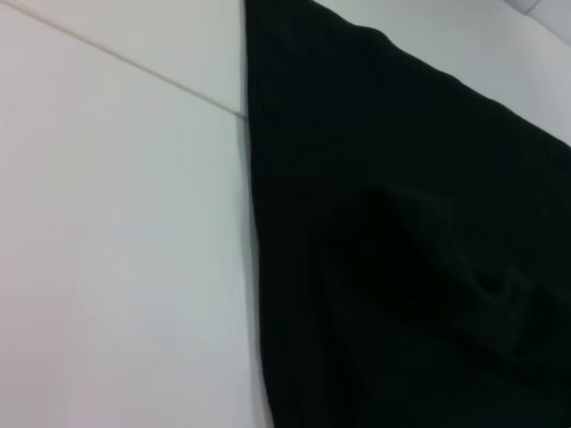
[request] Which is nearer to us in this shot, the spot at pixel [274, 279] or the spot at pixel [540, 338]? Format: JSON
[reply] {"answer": "spot at pixel [274, 279]"}
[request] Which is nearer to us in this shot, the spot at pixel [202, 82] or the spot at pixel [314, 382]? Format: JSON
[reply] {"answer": "spot at pixel [314, 382]"}
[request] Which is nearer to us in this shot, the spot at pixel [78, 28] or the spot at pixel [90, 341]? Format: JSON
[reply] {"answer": "spot at pixel [90, 341]"}
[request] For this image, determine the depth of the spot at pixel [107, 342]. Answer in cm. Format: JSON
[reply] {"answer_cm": 18.7}
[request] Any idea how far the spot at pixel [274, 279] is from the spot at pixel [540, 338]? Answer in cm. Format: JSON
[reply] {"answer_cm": 18.9}
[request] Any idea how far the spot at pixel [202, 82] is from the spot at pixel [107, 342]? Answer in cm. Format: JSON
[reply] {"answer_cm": 16.5}
